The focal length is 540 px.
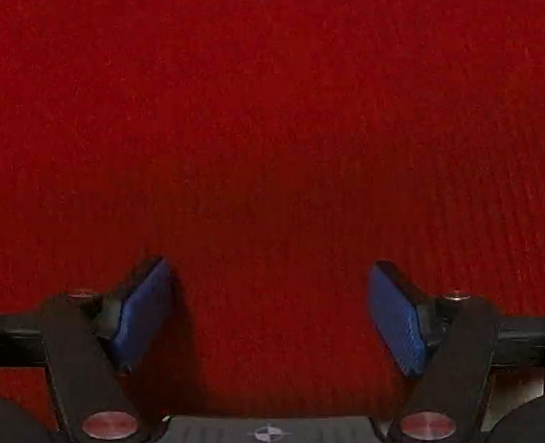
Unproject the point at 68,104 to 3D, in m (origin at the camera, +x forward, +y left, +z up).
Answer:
(0.200, 0.081, 0.045)

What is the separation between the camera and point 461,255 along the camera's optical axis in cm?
15.0

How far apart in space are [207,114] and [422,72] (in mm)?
82

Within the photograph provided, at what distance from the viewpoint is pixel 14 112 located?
0.201 meters

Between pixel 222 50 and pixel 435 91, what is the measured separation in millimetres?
84

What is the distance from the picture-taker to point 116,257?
0.158 m

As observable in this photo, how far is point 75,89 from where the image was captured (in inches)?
7.97

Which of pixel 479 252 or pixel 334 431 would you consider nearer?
pixel 334 431

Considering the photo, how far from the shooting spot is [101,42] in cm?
21.1

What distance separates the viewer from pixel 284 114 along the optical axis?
0.621 ft

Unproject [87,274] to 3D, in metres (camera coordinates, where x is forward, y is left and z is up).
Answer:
(0.157, 0.056, -0.017)

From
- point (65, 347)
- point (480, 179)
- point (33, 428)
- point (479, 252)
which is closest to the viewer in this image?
point (33, 428)

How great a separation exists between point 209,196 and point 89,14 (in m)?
0.116

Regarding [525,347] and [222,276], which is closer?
[525,347]

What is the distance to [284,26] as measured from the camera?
0.205 m

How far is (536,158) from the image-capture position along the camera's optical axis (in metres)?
0.175

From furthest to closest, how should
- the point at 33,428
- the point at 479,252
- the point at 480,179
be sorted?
the point at 480,179 > the point at 479,252 > the point at 33,428

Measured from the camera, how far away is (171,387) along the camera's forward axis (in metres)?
0.141

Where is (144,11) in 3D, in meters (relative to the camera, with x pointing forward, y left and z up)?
(0.215, 0.056, 0.089)

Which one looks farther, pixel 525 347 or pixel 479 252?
pixel 479 252

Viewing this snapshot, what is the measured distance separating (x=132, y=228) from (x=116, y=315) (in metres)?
0.067

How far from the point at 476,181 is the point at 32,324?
144mm

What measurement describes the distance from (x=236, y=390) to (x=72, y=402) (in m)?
0.079
